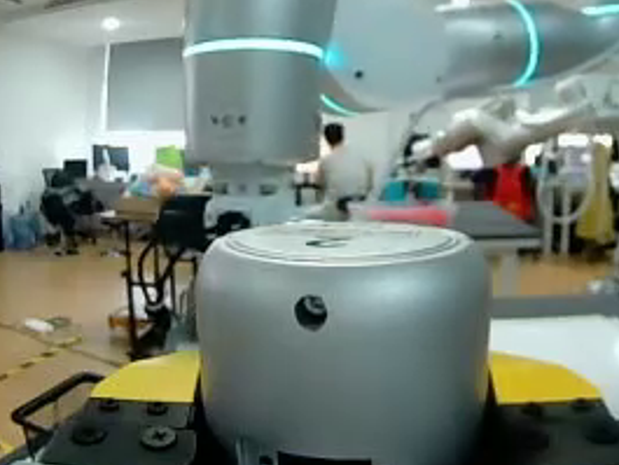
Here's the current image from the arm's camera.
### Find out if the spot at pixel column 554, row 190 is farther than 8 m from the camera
No

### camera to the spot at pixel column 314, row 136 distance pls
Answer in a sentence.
Along the camera's viewing axis, the spot at pixel column 314, row 136 is 0.32 m out.

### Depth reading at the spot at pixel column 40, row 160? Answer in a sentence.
The range from the camera to the spot at pixel column 40, row 160 is 5.03 m.

